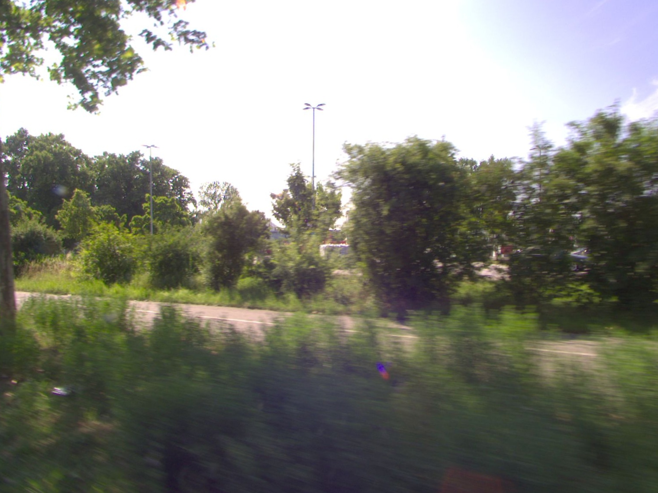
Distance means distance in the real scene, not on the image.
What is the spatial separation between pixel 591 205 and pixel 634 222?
0.79m

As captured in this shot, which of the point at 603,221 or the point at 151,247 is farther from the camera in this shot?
the point at 151,247

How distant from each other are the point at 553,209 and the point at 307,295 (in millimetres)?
6504

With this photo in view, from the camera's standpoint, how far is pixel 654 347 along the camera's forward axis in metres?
6.46

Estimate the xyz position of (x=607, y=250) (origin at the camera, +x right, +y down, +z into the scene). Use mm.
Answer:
(5540, 76, 8552)

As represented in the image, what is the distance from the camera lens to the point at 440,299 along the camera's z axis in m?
10.7

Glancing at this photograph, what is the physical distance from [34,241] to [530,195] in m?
24.8

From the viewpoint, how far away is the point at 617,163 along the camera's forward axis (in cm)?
816

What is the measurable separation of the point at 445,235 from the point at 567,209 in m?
2.62

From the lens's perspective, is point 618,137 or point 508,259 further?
point 508,259

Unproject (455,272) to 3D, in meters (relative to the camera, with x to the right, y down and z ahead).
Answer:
(3.08, 0.62, 10.43)

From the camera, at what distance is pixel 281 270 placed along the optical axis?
1265 cm

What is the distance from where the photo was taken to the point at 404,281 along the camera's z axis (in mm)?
10085

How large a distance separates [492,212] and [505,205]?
2.34 ft

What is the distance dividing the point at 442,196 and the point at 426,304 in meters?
2.55

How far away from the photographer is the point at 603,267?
8944 millimetres

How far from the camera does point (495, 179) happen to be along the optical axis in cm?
948

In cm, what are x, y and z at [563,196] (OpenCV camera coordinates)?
(484, -98, 886)

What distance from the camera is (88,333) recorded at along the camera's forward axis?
5044 mm

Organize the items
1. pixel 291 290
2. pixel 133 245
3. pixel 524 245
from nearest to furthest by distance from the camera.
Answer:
pixel 524 245
pixel 291 290
pixel 133 245

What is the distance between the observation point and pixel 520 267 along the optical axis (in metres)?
9.09

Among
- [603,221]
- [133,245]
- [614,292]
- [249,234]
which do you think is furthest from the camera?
[133,245]

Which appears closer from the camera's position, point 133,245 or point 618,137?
point 618,137
